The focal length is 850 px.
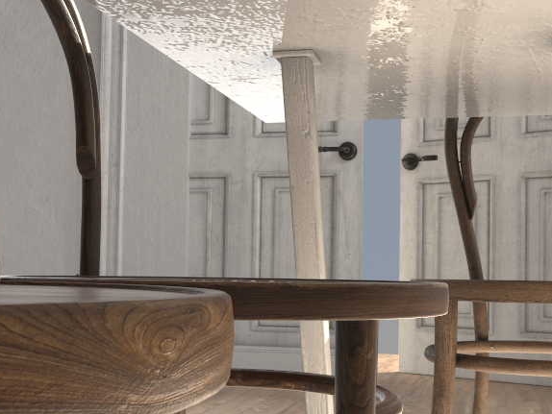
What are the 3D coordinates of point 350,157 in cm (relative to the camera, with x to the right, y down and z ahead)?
(32, -21, 366)

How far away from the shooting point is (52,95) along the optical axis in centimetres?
403

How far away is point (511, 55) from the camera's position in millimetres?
1132

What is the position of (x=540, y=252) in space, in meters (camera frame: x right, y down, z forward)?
(1.12, 0.19, 3.59)

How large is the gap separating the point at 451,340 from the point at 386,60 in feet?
1.37

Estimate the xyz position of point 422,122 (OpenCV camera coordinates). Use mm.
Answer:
(683, -393, 3985)

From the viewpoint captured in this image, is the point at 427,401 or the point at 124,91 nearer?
the point at 427,401

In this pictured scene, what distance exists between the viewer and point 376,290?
676 millimetres

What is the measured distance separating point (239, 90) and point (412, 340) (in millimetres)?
2748

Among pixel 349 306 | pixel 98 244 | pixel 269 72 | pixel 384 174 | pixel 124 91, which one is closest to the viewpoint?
pixel 349 306

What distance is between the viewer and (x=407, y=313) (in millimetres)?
699

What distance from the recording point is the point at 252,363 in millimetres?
3665

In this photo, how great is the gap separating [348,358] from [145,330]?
1.62ft

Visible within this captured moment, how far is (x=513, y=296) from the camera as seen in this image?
116 cm

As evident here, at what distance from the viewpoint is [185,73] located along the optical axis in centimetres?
388

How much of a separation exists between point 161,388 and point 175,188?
3668mm

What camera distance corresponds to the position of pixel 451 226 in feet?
12.7

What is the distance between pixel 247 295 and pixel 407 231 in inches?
134

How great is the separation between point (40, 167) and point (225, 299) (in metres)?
3.91

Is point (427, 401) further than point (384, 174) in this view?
No

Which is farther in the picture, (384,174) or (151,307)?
(384,174)

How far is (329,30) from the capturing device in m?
1.03

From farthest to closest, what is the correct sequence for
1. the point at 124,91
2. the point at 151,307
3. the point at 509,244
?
the point at 124,91, the point at 509,244, the point at 151,307
